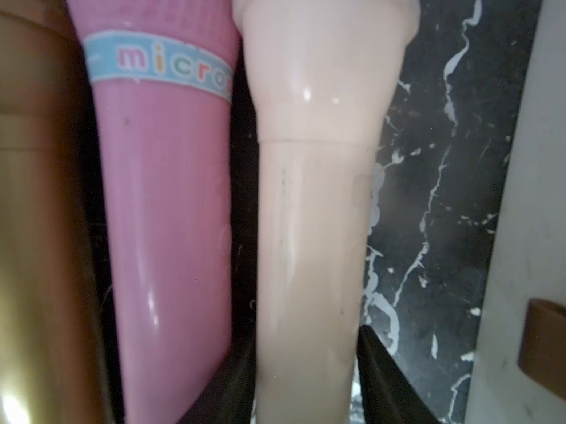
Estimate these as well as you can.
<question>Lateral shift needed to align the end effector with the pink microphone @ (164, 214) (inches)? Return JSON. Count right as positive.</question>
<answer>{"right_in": -1.6}</answer>
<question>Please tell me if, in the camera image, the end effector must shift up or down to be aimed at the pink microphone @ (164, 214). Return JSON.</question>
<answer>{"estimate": "up"}</answer>
